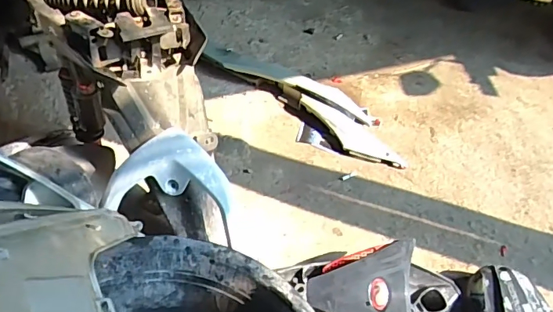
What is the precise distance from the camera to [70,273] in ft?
1.329

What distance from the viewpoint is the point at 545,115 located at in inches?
50.44

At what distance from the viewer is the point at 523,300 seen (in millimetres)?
805

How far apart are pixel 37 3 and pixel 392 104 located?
91.1 cm

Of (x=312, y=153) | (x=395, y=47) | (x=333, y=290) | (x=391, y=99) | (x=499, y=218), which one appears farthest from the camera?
(x=395, y=47)

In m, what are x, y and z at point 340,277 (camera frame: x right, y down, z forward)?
(0.110, 0.210, 0.802)

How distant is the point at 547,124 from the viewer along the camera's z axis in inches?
49.53

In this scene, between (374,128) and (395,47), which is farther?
(395,47)

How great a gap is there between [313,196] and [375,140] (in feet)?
0.831

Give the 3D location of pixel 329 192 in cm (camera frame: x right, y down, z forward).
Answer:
(12.3, 8.5, 107.8)

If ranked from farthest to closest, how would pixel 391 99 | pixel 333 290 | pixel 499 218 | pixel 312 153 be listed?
1. pixel 391 99
2. pixel 312 153
3. pixel 499 218
4. pixel 333 290

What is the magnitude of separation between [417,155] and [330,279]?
0.493 metres

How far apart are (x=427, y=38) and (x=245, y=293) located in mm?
1197

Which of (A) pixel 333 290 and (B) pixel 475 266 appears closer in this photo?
(A) pixel 333 290

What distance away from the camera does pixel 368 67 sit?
56.92 inches

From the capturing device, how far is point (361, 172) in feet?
3.669

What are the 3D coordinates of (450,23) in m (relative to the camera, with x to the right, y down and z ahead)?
(0.599, -0.454, 1.598)

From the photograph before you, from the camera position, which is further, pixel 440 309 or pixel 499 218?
pixel 499 218

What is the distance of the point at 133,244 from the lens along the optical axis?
642mm

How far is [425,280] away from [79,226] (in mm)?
661

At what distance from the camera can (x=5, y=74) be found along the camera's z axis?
50.90 inches

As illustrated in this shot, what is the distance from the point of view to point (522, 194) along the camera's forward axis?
107.9cm

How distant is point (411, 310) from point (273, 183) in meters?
0.434
